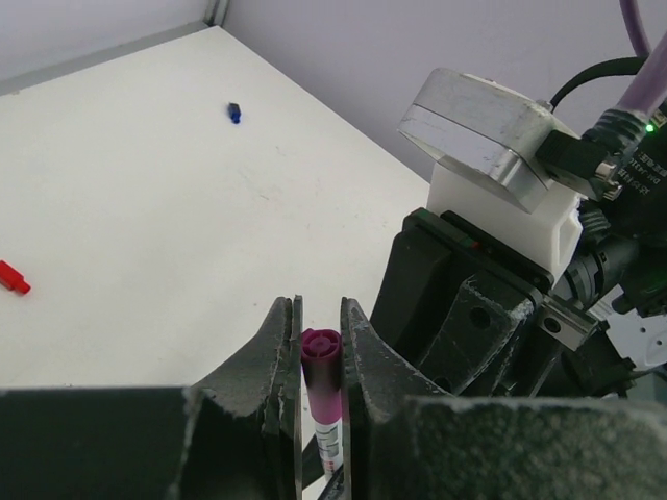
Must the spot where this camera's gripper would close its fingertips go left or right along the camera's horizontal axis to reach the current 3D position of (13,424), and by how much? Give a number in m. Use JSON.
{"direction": "left", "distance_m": 0.021}

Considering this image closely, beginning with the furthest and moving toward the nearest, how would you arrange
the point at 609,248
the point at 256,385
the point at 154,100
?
the point at 154,100 → the point at 609,248 → the point at 256,385

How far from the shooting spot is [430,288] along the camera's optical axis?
16.6cm

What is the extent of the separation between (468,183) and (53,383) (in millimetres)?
354

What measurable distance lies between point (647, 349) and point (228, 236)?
47.4cm

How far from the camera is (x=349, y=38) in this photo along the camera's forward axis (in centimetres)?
76.9

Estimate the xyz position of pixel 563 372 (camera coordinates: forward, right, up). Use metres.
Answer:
(0.576, 0.293, -0.156)

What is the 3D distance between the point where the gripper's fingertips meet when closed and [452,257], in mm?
50

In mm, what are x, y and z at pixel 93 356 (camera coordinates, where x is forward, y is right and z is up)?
(377, -203, -90)

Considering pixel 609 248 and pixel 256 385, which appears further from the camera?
pixel 609 248

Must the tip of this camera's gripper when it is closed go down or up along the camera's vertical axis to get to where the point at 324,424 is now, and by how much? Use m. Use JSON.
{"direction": "down", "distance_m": 0.037}

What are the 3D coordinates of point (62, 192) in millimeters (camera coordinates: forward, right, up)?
(456, -277, 59)

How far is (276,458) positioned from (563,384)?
1.992 feet

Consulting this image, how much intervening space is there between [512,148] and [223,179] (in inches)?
19.53

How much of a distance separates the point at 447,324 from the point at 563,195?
2.23 inches

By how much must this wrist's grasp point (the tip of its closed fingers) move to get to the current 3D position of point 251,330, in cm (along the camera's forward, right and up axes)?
(31.3, -8.1, -6.3)

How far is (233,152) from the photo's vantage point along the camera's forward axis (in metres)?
0.614

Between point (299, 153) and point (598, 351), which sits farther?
point (299, 153)

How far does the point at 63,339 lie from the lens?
37.4 centimetres

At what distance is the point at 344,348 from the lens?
0.360 feet

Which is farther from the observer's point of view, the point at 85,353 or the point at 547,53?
the point at 547,53

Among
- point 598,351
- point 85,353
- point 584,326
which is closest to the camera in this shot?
point 584,326

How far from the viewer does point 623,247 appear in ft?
0.693

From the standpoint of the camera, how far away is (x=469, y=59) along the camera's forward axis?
0.719 meters

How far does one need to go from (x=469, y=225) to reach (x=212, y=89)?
0.604 m

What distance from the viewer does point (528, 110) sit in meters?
0.118

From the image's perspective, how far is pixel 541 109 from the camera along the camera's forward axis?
118 mm
